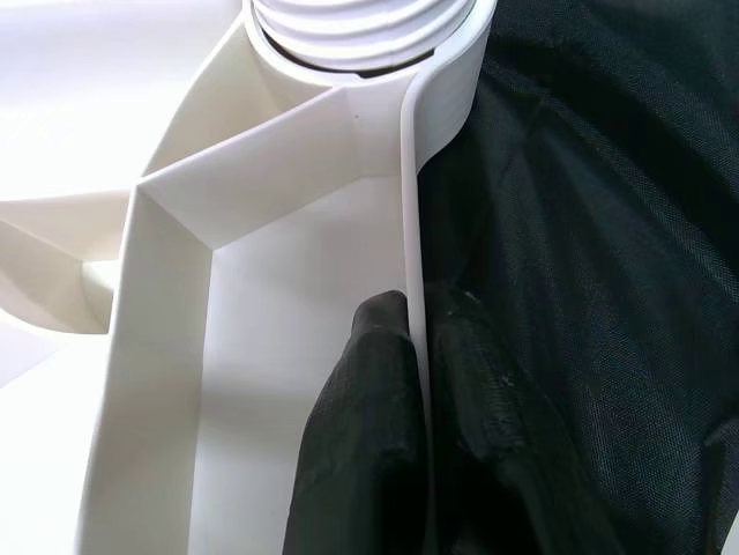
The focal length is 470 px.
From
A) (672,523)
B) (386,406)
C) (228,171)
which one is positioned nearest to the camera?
(386,406)

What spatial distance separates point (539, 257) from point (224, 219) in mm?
85

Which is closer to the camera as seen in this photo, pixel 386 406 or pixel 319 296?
pixel 386 406

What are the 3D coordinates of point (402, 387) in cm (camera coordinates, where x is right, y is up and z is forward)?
(0.4, -1.5, 6.2)

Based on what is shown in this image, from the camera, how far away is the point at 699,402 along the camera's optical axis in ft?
0.313

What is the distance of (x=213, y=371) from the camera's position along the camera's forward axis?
0.425 feet

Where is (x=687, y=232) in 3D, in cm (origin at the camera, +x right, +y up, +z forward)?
(7.4, 1.0, 10.9)

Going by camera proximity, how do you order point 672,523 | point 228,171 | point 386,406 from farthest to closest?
1. point 228,171
2. point 672,523
3. point 386,406

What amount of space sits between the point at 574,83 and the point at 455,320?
0.093m

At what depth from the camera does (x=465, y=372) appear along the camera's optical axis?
0.209 feet

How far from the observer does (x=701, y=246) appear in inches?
4.23

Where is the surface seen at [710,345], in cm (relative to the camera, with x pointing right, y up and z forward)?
(7.2, -1.5, 9.9)

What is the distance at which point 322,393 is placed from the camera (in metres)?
0.067

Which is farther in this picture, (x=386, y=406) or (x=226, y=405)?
(x=226, y=405)

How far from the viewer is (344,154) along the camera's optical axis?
0.127 meters

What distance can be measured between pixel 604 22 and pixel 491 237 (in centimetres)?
6.6

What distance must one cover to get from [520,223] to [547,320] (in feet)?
0.086

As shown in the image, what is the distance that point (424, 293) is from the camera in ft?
0.259

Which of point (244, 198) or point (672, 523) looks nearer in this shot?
point (672, 523)

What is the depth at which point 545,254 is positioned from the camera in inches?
4.53

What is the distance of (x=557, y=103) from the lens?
12.9cm

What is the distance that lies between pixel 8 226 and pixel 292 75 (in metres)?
0.104
